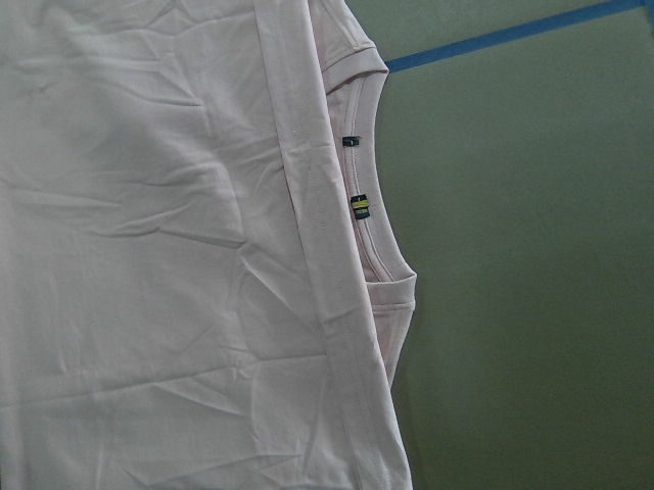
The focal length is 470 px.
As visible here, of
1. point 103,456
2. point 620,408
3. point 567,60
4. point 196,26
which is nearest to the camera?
point 620,408

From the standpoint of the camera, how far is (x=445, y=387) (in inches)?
12.89

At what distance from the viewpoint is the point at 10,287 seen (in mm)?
387

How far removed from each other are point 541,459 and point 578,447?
0.03 meters

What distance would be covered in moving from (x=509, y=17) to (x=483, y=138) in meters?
0.09

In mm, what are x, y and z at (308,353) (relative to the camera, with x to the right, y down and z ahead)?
(-15, 80, 344)

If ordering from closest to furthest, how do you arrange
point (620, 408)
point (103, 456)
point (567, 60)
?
1. point (620, 408)
2. point (567, 60)
3. point (103, 456)

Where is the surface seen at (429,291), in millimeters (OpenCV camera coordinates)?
(72, 34, 336)

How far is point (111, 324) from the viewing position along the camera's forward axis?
0.37m

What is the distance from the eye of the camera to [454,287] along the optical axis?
333 mm

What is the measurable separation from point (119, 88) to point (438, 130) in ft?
0.86

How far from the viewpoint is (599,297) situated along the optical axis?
31.8 cm

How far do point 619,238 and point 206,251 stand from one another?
0.29 metres

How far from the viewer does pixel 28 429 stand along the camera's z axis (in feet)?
1.22

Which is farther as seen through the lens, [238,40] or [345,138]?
[238,40]

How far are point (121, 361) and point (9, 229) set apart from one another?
14.9 centimetres

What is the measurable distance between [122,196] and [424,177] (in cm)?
23.8

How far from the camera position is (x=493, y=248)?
0.33 metres

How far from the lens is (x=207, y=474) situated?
34.6 centimetres

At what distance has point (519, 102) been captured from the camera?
33.9cm

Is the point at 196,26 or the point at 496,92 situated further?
the point at 196,26

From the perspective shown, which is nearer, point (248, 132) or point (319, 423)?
point (319, 423)

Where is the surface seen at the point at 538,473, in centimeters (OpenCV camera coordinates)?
(13.9, 15.2, 31.2)
